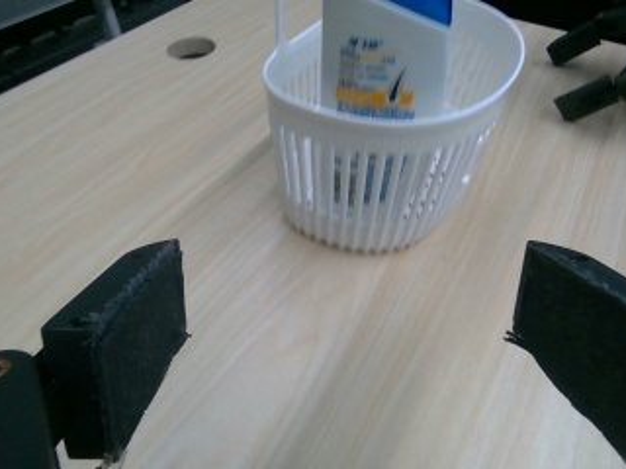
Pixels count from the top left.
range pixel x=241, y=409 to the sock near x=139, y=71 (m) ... Not visible.
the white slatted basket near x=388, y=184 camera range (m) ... 0.213
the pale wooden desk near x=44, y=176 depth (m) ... 0.308
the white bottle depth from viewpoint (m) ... 0.178
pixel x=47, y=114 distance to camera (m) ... 0.357
